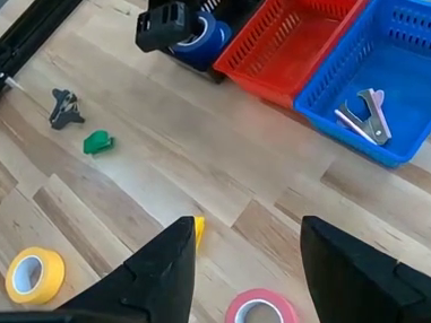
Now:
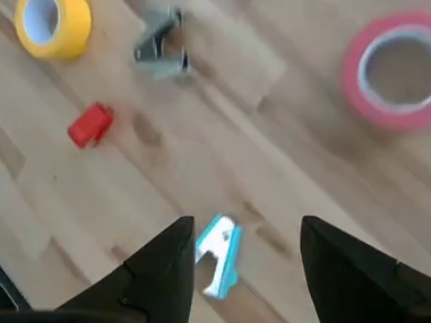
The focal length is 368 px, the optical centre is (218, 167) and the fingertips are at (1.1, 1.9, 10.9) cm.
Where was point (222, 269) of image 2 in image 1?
out of view
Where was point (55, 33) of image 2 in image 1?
[36, 286]
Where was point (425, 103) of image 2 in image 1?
out of view
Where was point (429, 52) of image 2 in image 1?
[274, 314]
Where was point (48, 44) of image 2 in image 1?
[27, 294]
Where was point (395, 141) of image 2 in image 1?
out of view
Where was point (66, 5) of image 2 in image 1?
[48, 266]
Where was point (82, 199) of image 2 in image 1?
out of view
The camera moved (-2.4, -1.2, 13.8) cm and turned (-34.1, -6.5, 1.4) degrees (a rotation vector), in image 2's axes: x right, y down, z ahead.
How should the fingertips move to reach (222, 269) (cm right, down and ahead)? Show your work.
Match in image 1: out of view, so can't triangulate
Depth: about 27.9 cm
Right of the camera = (x - centre x) * depth / focal length = (222 - 218) * 27.9 / 368 = 0.3 cm
Down from the camera = (y - centre y) * depth / focal length = (269 - 167) * 27.9 / 368 = 7.7 cm
From the fingertips = (right, down, depth) - fingertips = (0.3, 7.7, 27.9) - (1.1, 1.9, 10.9) = (-0.8, 5.8, 17.0) cm
If I closed now, would that point be between the fingertips? no
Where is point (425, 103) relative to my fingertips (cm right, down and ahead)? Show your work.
Match in image 1: out of view, so can't triangulate
Depth: about 18.9 cm
Right of the camera = (x - centre x) * depth / focal length = (425 - 218) * 18.9 / 368 = 10.6 cm
Down from the camera = (y - centre y) * depth / focal length = (103 - 167) * 18.9 / 368 = -3.3 cm
From the fingertips = (right, down, depth) - fingertips = (10.6, -3.3, 18.9) - (1.1, 1.9, 10.9) = (9.5, -5.2, 8.0) cm
If I closed now, would that point be between the fingertips? no
